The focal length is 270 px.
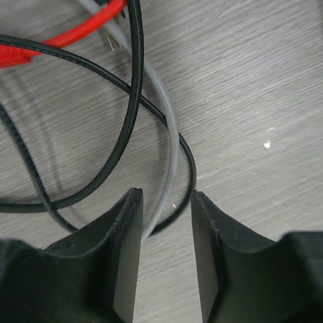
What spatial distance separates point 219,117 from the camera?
17.5cm

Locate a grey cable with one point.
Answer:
(173, 140)

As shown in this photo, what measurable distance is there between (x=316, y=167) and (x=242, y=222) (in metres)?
0.070

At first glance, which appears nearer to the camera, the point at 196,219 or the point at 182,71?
the point at 196,219

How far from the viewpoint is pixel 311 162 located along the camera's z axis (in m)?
0.192

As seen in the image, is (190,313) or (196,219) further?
(190,313)

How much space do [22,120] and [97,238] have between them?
12.1 centimetres

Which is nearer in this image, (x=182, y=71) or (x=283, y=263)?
(x=283, y=263)

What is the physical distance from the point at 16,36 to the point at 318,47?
7.19 inches

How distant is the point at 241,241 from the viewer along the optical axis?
0.073 metres

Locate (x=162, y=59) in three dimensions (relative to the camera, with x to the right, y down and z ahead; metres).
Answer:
(0.000, -0.062, 0.160)

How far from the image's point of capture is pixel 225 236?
0.078 metres

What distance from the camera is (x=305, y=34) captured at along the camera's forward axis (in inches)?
6.32

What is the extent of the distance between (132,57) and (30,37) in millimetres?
62

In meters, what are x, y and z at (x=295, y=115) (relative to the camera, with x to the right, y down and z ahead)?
(0.093, -0.032, 0.178)

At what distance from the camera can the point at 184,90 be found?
0.167m

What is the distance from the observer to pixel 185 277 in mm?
220

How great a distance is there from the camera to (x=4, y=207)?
18.1 cm

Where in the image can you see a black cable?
(188, 158)
